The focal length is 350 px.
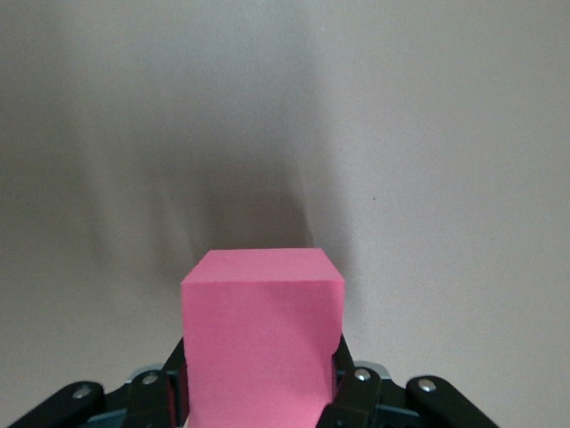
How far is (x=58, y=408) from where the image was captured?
0.319ft

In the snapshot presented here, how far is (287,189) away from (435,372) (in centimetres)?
14.3

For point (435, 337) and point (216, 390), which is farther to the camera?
point (435, 337)

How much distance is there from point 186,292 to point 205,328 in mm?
14

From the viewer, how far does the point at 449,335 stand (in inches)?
8.15

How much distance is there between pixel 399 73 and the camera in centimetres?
19.6

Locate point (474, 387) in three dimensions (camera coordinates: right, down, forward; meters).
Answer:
(0.115, 0.106, 0.210)

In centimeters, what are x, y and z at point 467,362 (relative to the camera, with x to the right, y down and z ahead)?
(11.0, 9.0, 20.9)

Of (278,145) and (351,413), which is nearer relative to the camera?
(351,413)

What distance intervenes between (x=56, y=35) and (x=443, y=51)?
0.709 ft

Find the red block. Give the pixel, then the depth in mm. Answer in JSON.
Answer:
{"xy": [264, 340], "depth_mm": 121}

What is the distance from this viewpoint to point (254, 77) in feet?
0.631

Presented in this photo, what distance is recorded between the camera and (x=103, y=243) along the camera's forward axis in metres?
0.195

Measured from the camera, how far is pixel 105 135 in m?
0.191

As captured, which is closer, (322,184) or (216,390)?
(216,390)

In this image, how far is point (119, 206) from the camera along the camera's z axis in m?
0.194

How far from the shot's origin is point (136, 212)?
0.194 metres

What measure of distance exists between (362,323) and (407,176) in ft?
0.297
